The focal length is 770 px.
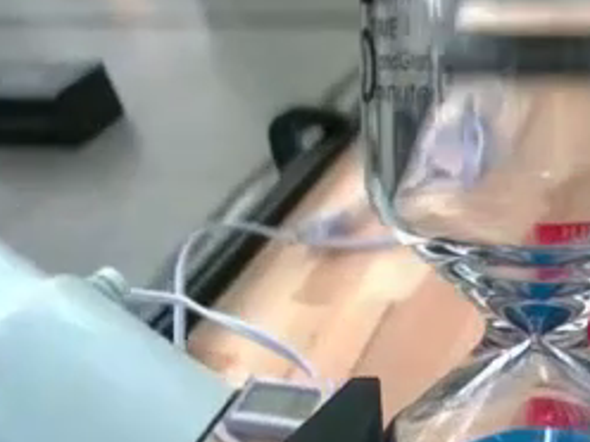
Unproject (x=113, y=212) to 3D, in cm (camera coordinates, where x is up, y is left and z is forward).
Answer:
(1.9, 52.3, 251.3)

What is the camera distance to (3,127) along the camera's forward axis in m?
3.13

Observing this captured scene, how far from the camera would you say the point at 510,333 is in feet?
0.28

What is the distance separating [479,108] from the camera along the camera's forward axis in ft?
0.26

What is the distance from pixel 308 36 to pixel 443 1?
10.641 feet

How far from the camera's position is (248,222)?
60.9 cm

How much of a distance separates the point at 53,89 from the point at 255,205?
2.50m

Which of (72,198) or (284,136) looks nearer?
(284,136)

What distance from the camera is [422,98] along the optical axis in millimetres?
82

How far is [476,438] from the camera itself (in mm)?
77

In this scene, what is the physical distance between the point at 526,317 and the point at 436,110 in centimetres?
2.5

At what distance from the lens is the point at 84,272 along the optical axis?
229.4 cm

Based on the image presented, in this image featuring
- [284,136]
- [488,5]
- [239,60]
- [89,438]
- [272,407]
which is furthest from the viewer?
[239,60]

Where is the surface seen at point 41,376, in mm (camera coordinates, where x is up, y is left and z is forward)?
(-63, 97, 332)

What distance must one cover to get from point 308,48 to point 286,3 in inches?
21.56

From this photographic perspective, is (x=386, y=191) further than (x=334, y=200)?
No

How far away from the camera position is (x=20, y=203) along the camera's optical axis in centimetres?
273.1
